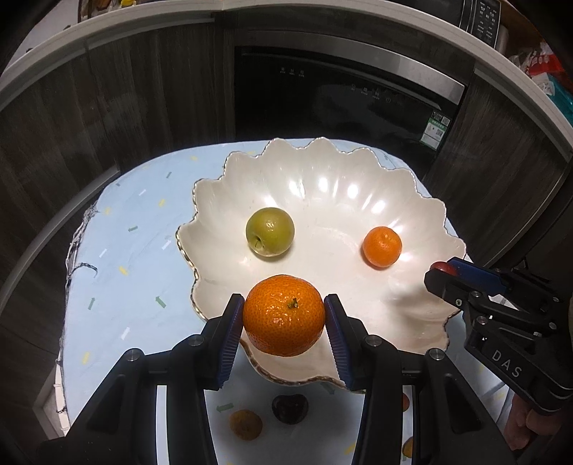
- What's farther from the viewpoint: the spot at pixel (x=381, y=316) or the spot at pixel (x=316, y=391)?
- The spot at pixel (x=381, y=316)
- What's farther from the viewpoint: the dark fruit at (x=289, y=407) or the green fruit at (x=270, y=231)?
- The green fruit
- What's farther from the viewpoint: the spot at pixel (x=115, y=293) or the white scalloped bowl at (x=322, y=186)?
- The white scalloped bowl at (x=322, y=186)
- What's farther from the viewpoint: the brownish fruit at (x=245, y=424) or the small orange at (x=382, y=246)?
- The small orange
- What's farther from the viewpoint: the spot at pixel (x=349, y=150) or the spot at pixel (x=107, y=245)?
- The spot at pixel (x=349, y=150)
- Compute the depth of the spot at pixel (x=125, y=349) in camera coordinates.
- 0.154 m
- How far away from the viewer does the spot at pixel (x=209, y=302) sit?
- 0.142 m
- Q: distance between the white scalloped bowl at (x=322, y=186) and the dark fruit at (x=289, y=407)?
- 0.253 m
